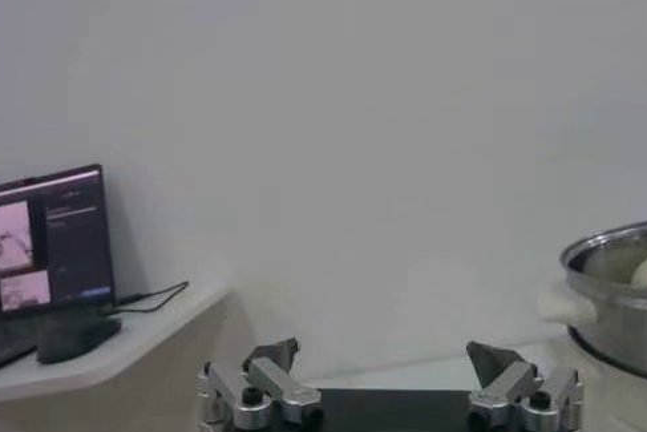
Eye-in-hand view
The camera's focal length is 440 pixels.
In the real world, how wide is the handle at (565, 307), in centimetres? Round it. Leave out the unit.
4
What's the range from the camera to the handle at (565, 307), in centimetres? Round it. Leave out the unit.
38
